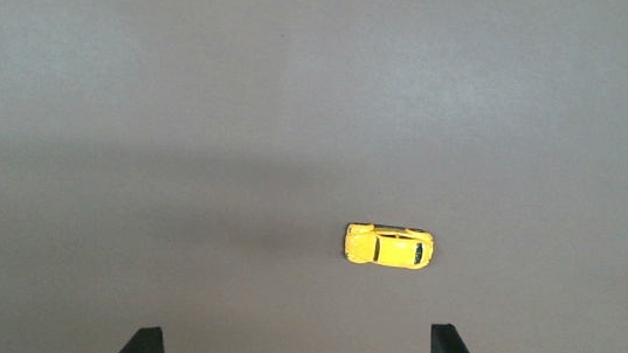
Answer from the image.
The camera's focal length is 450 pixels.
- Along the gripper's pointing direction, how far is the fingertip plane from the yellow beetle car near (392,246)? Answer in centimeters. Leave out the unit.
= 36.9
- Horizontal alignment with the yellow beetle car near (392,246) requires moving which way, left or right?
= right
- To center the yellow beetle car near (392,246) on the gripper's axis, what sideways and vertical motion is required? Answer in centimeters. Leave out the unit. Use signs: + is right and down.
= (9.0, 8.0)
